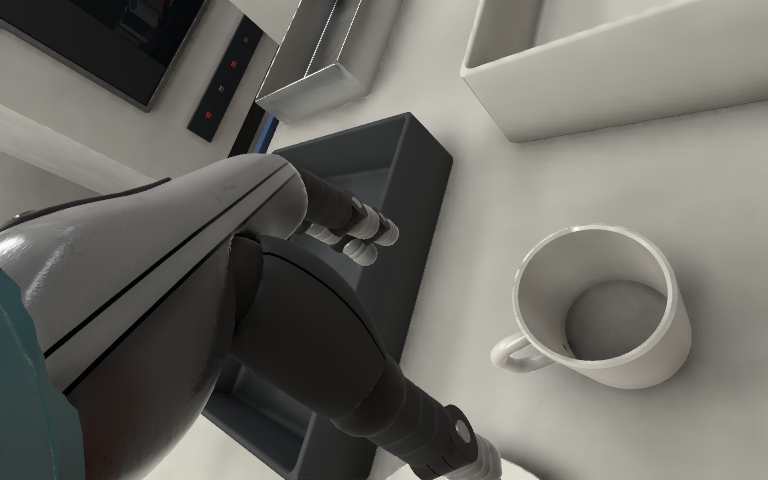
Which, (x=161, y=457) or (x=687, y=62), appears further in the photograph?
(x=687, y=62)

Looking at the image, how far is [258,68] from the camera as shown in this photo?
3.412 m

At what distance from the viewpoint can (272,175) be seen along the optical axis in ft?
0.373

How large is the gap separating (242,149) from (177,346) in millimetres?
3595

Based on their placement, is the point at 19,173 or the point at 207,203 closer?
the point at 207,203

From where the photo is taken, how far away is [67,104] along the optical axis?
8.108 feet

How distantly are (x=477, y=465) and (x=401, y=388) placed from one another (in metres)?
0.042

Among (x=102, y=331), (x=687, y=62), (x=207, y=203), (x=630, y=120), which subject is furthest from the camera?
(x=630, y=120)

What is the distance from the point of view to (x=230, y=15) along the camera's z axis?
3.229 metres

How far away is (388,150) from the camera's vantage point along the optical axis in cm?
48.6

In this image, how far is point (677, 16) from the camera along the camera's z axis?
246 mm

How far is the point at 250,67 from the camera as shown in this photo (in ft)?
11.017

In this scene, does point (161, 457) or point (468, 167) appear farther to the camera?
point (468, 167)

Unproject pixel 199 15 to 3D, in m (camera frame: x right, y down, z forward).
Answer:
(-1.418, -1.726, 3.011)

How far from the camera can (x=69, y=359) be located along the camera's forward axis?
1.94 inches

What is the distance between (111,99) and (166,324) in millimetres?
3290

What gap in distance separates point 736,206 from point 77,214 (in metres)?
0.361

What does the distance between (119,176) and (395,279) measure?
337.9 centimetres

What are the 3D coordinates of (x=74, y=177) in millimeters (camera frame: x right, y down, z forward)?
(-2779, -561, 3517)

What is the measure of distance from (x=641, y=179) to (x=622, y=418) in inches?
7.29

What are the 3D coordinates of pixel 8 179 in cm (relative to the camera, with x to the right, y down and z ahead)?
(-386.3, -62.2, 403.0)

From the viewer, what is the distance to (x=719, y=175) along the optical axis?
0.936 feet

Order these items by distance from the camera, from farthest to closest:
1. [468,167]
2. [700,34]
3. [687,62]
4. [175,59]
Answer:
1. [175,59]
2. [468,167]
3. [687,62]
4. [700,34]
